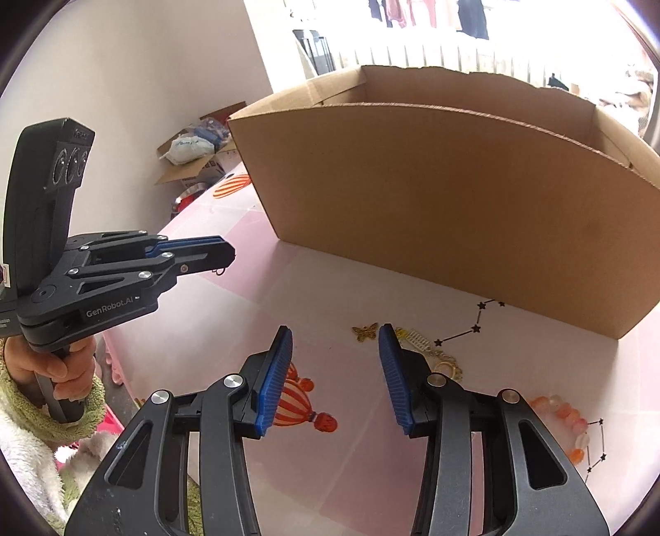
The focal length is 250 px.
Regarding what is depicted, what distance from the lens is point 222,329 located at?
175mm

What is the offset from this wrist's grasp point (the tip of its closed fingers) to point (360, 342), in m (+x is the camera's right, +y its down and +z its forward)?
(0.013, 0.007, 0.020)

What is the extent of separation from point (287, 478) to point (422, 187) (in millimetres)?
168

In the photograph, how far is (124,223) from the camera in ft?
3.02

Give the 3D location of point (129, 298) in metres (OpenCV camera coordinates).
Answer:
(-0.106, 0.014, 0.097)

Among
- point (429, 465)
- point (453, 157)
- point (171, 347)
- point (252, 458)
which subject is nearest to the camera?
point (429, 465)

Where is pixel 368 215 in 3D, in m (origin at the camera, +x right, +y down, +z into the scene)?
(0.019, -0.032, 0.143)

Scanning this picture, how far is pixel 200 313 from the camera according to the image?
18.9cm

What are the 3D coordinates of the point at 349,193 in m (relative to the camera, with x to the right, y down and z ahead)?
(0.007, -0.043, 0.137)

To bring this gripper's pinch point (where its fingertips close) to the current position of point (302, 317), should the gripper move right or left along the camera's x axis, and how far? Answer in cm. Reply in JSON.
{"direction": "left", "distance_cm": 2.4}

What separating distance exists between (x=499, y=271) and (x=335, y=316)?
0.11m

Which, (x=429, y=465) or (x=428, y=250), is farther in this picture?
(x=428, y=250)

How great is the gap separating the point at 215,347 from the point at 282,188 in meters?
0.12

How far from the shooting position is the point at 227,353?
0.529 feet

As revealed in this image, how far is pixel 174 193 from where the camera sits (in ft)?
3.66

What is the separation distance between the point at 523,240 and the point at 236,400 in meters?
0.14

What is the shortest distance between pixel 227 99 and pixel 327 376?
50.54 inches

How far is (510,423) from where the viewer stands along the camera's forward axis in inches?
2.06

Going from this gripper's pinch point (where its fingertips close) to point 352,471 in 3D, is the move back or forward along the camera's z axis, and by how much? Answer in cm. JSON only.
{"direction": "back", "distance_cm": 2.8}

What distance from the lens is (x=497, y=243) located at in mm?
109

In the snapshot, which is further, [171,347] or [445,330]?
[171,347]

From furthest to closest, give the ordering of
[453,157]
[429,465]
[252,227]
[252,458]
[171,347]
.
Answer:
[252,227], [171,347], [252,458], [453,157], [429,465]

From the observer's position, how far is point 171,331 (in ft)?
0.60

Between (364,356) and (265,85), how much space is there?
1.12 meters

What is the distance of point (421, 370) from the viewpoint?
88 mm

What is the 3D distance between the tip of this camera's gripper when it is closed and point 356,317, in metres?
0.03
